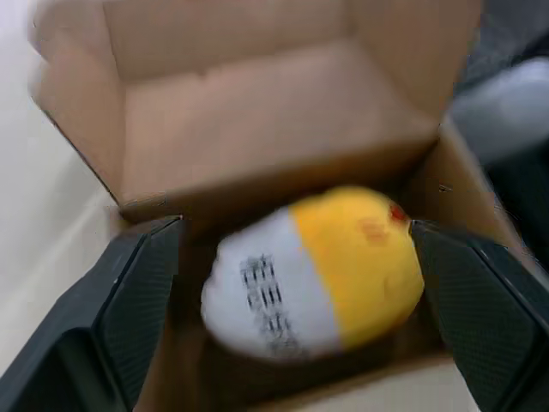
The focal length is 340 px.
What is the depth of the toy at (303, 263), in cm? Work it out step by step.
Real size ≈ 6.5 cm
Opposite edges: (285, 207), (332, 353)
Apparent size = √((332 − 285)² + (353 − 207)²) = 153 px
Depth = focal length × real size / apparent size = 340 × 6.5 / 153 = 14.4 cm
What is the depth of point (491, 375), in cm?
6.5
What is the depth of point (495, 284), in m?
0.064
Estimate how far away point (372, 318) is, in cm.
13.2
